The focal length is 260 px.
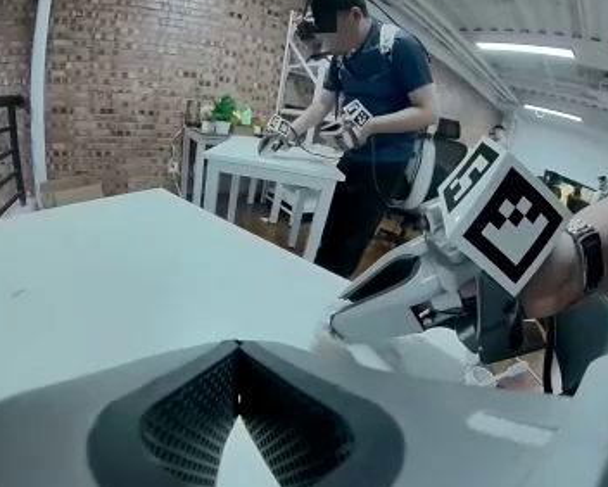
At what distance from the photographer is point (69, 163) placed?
157.9 cm

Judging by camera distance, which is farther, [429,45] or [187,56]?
[429,45]

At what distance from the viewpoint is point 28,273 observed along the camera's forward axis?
193 millimetres

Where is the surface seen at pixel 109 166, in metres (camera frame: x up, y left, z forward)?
(0.658, 1.670, 1.808)

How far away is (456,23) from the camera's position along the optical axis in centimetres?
326.1

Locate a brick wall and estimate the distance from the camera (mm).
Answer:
(152, 38), 1518 mm

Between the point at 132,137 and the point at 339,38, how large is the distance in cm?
192.7

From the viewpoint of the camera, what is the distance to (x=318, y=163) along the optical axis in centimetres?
126.8

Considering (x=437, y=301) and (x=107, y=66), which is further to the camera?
(x=107, y=66)

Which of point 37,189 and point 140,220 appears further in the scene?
point 37,189

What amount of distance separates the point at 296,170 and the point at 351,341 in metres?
0.916

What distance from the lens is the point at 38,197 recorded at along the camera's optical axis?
1.408 m

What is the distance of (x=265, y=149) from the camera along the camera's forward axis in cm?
116.7

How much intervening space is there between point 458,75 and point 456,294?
5754mm

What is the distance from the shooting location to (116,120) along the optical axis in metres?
1.667

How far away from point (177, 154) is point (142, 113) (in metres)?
0.495

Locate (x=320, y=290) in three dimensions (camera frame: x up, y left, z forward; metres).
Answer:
(-0.059, -0.021, 0.332)

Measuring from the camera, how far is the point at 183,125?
1981mm
